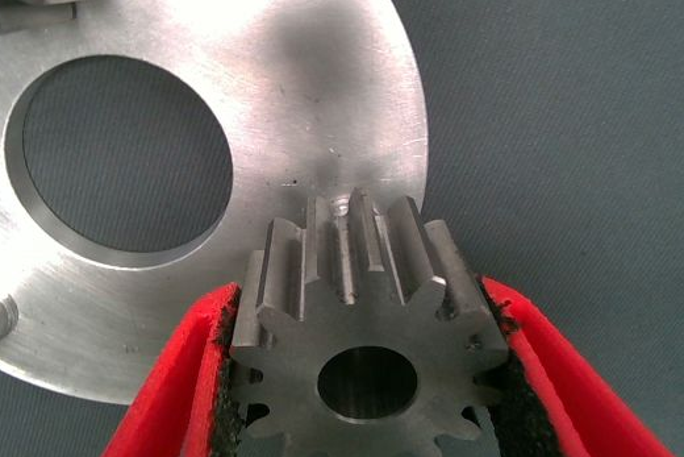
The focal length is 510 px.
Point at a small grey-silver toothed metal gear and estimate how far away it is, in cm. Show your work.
Location: (366, 333)
Edge pixels: (239, 308), (499, 363)
Span in pixels = √((499 - 239)² + (363 - 308)²) = 266 px
Real span ≈ 4.0 cm
Distance = focal length × real span / span in pixels = 510 × 4.0 / 266 = 7.7 cm
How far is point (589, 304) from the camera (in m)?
0.131
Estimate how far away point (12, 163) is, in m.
0.111
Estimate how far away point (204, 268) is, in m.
0.118
